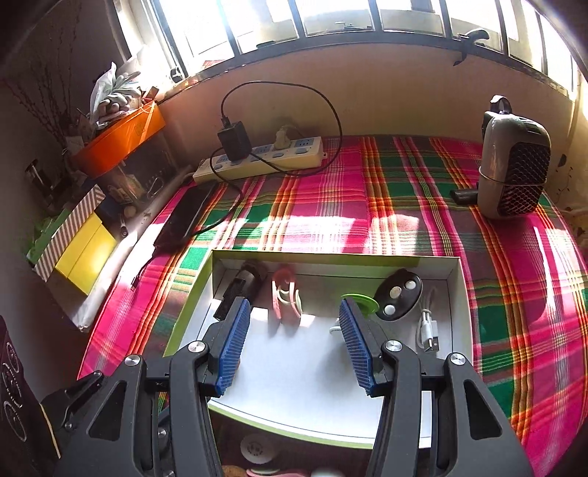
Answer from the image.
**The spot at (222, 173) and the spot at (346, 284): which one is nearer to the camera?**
the spot at (346, 284)

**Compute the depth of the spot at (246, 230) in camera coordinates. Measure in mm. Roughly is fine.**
around 291 mm

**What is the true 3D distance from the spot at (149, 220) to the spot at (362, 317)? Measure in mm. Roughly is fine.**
around 489 mm

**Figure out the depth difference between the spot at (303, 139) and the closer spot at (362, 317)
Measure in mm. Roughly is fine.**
around 293 mm

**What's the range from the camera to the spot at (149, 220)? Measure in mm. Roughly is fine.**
around 427 mm

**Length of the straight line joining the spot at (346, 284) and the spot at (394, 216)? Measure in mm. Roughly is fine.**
around 107 mm

